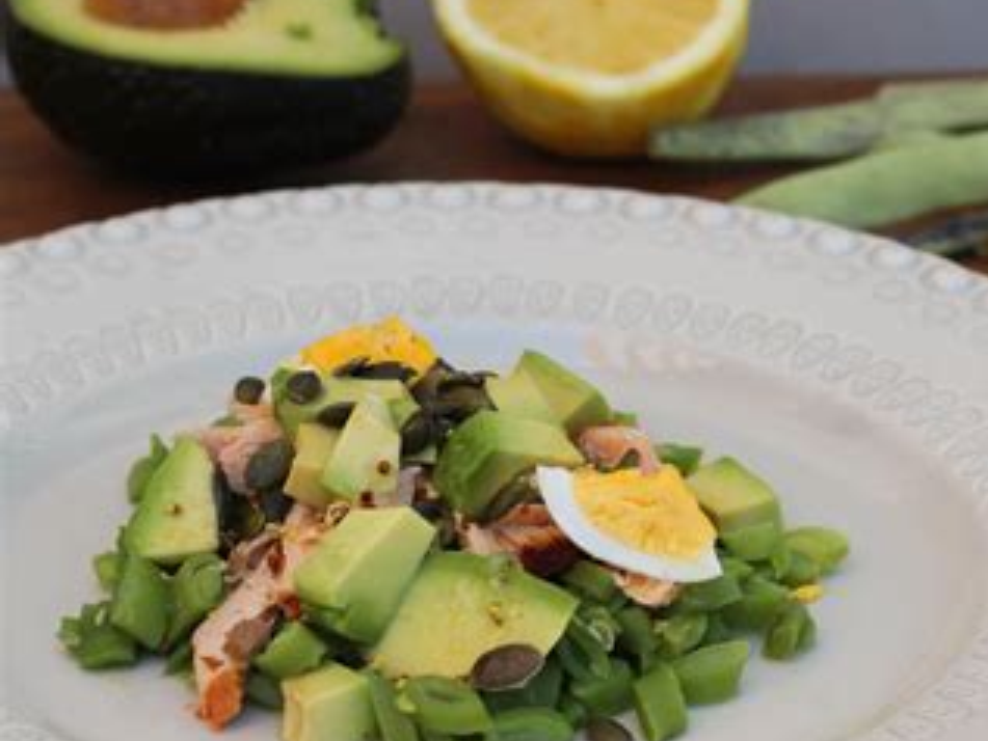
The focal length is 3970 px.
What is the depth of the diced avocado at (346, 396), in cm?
77.2
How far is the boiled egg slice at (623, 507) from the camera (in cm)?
74.5
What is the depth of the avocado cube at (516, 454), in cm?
75.1
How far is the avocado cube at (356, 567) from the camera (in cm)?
72.6
